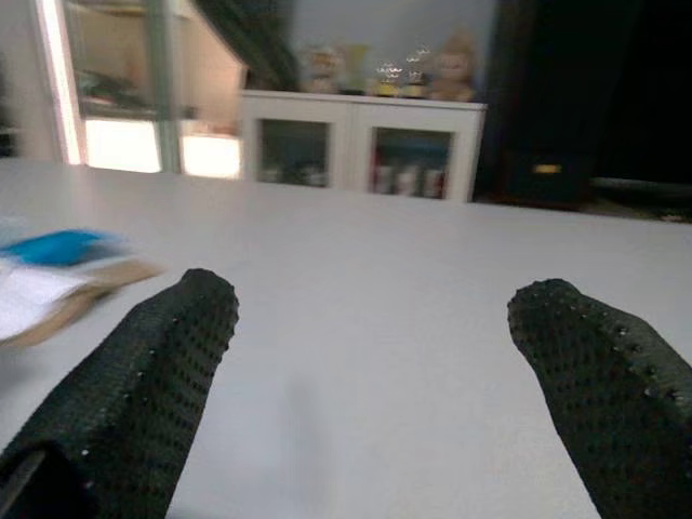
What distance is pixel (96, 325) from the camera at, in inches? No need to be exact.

About 12 inches.

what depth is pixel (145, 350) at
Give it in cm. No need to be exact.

Approximately 7 centimeters.

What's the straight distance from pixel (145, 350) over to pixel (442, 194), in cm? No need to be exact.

They're about 126 centimeters apart.

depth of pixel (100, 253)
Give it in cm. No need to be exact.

Roughly 45 centimeters from the viewpoint.

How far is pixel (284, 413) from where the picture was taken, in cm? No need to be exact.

24 centimeters from the camera.

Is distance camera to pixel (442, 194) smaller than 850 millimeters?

no

